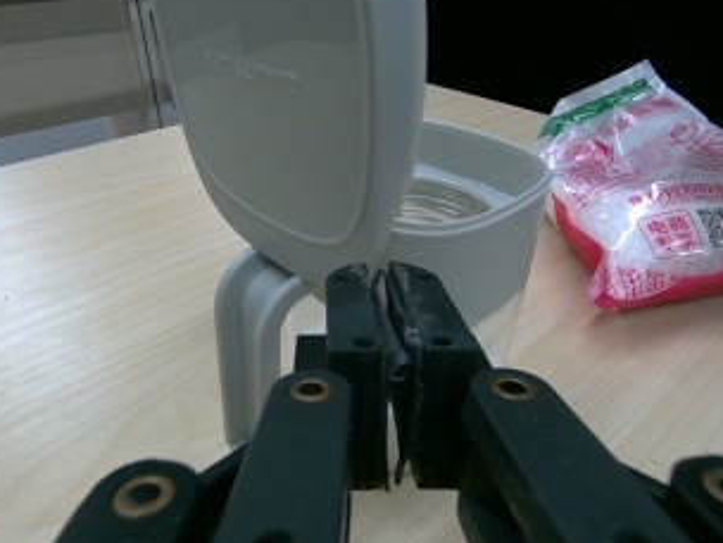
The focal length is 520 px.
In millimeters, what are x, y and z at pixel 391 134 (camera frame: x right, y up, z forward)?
(5, 24, 92)

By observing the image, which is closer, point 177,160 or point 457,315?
point 457,315

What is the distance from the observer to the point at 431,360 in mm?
79

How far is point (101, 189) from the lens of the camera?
0.384 metres

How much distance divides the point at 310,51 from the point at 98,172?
380 mm

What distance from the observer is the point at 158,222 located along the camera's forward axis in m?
0.341

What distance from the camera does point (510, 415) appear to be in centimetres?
6.7

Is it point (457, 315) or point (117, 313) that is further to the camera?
point (117, 313)

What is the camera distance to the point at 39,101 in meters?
1.436

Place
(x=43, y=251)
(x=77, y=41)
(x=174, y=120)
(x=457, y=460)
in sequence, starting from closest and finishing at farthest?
(x=457, y=460), (x=43, y=251), (x=77, y=41), (x=174, y=120)

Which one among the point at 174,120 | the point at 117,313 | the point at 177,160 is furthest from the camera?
the point at 174,120

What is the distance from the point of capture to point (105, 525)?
50 mm

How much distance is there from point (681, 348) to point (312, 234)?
225mm

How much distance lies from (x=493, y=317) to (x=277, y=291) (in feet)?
0.227

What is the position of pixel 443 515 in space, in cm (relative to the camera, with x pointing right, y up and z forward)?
(2.8, -8.3, 17.7)

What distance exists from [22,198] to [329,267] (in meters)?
0.367

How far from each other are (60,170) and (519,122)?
1.389ft

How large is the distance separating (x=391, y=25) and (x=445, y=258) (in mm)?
67

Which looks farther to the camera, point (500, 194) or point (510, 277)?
point (500, 194)

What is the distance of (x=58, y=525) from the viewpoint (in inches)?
6.67

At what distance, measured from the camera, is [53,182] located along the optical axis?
0.394m

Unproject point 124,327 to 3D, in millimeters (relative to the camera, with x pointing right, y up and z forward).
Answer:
(-118, -28, 252)

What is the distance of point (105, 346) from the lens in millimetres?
241
